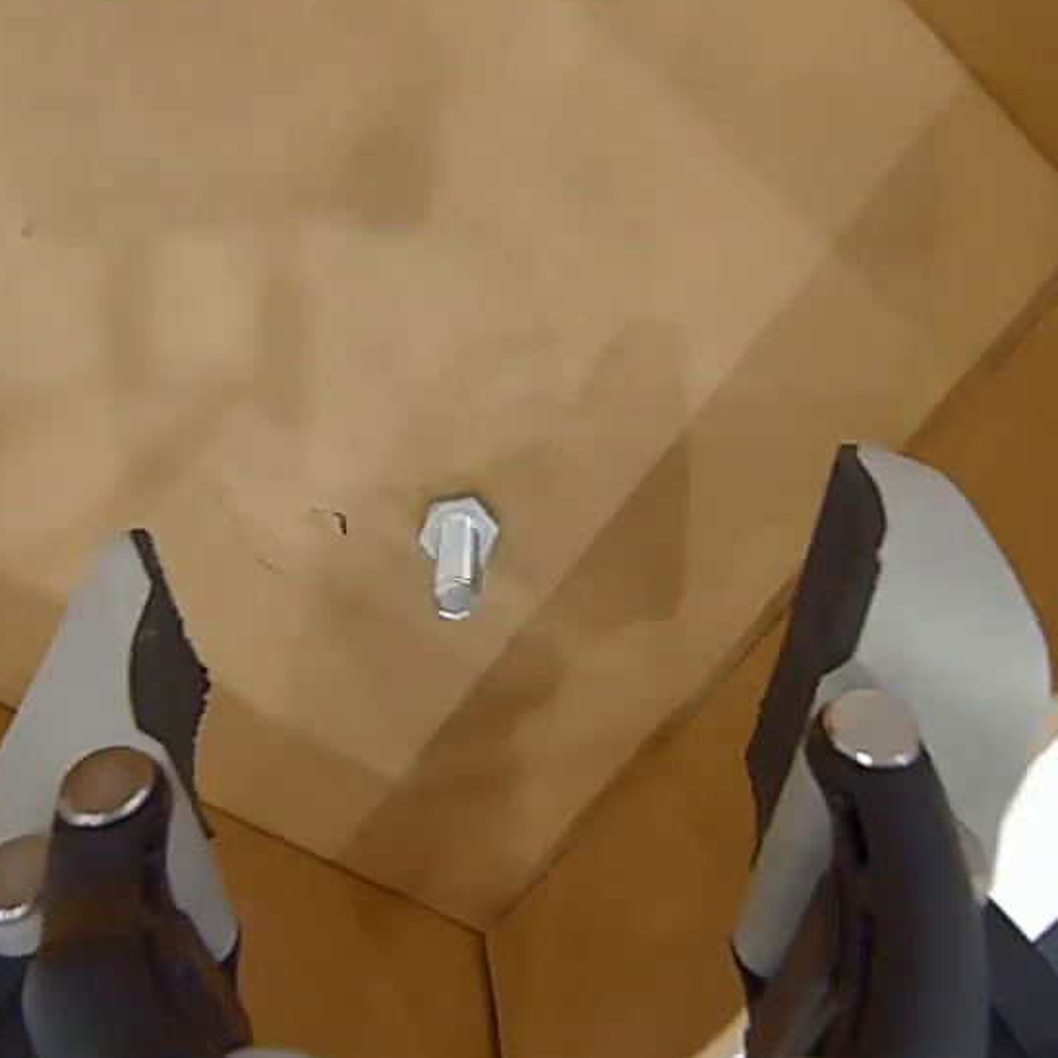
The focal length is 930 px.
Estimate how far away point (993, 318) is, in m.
0.176
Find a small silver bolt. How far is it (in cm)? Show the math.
Position in the image: (455, 554)
Edges: (458, 496), (458, 619)
Size in pixels = 619 − 496 = 123 px
Physical size ≈ 2.3 cm
Distance = focal length × physical size / size in pixels = 930 × 2.3 / 123 = 17.4 cm
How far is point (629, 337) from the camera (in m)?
0.168
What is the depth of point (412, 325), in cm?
16.2
